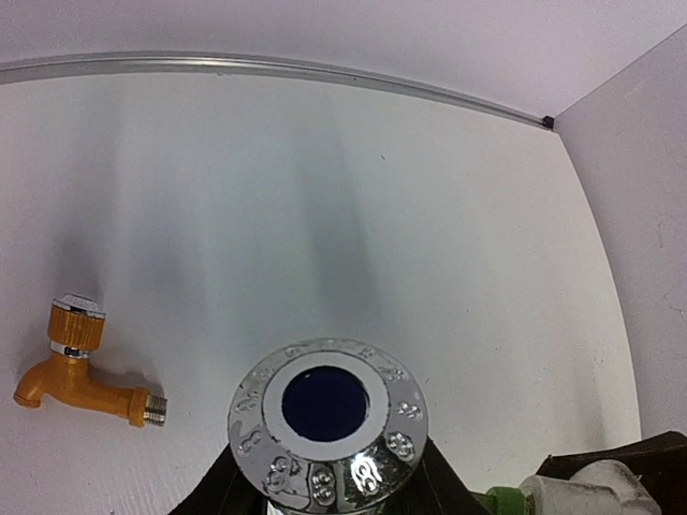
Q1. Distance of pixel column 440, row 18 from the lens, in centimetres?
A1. 36.7 cm from the camera.

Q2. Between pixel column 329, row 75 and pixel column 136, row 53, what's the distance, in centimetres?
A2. Around 22.4 cm, point to point.

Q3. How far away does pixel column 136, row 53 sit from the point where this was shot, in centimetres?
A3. It's roughly 30.9 cm from the lens.

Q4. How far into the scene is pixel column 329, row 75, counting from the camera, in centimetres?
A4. It's roughly 40.4 cm from the lens.

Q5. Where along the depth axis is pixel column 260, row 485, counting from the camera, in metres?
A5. About 0.059 m from the camera.

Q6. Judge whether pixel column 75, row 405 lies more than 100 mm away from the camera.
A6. yep

